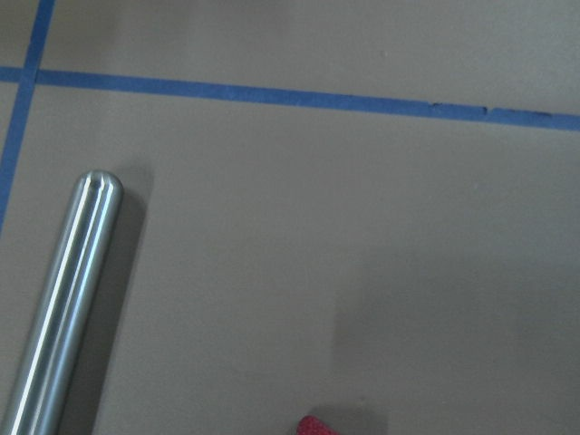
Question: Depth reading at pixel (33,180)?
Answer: ~235 millimetres

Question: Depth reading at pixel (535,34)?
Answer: ~246 millimetres

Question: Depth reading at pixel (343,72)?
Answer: ~244 millimetres

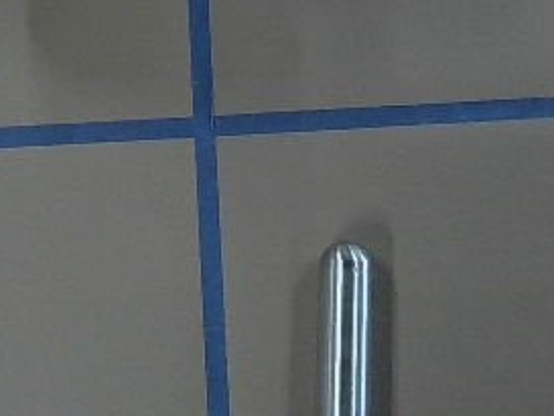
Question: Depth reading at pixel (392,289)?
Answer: ~437 millimetres

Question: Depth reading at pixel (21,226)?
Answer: ~435 millimetres

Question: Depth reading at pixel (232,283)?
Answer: ~436 millimetres

